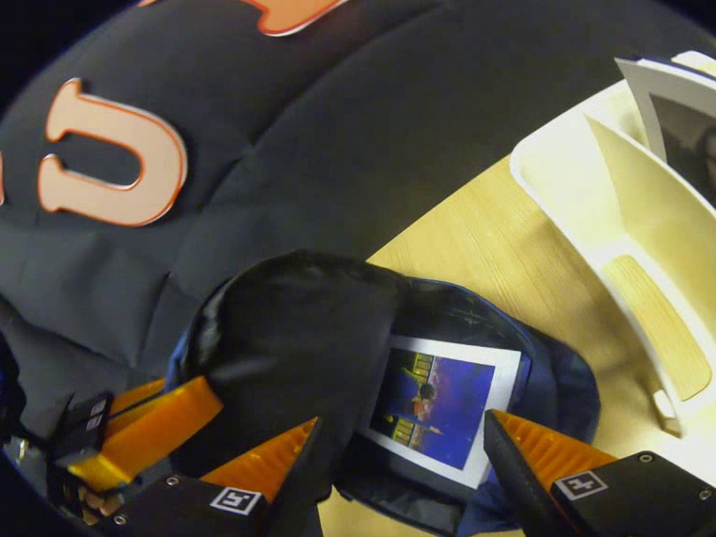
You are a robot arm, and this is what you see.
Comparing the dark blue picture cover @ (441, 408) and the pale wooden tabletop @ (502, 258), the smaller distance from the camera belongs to the dark blue picture cover.
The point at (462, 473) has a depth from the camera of 21 centimetres.
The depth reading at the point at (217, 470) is 8 centimetres.
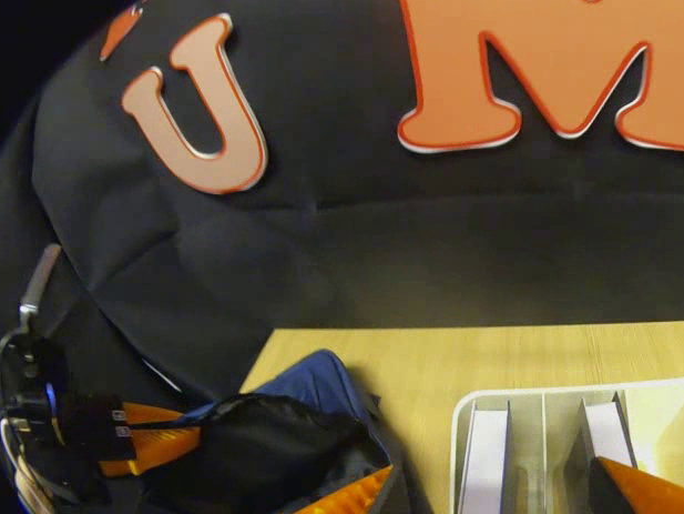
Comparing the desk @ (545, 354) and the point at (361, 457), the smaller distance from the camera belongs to the point at (361, 457).
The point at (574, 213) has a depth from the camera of 35 centimetres.
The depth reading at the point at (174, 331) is 82 centimetres.
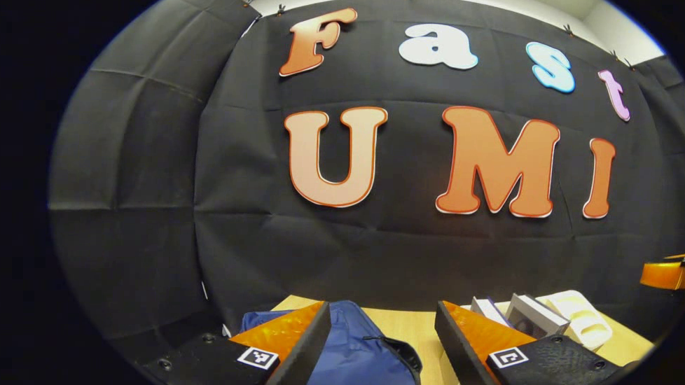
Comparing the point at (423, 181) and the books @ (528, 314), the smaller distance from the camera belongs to the books @ (528, 314).
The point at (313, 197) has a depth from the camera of 65 centimetres.
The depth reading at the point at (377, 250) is 62 centimetres.
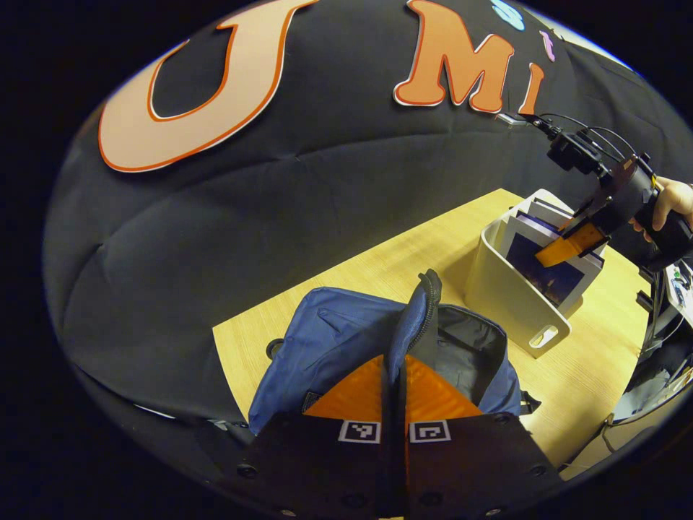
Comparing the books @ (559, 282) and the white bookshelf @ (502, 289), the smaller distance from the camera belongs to the books.
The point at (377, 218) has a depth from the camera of 50 centimetres.
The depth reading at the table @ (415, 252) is 56 centimetres.
